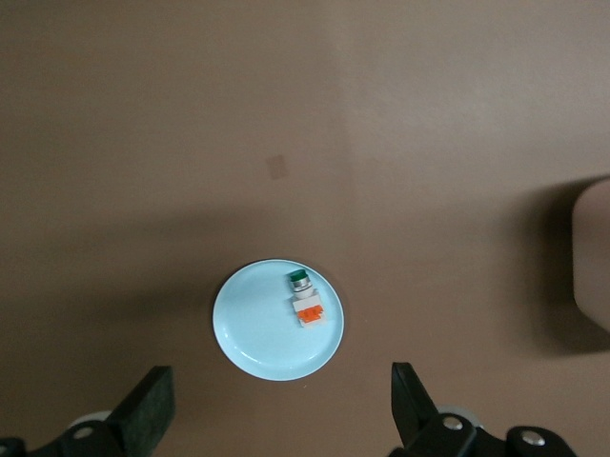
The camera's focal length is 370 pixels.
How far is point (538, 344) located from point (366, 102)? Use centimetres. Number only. 42.6
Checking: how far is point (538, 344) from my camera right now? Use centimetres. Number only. 53.5
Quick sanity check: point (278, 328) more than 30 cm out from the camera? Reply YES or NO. YES
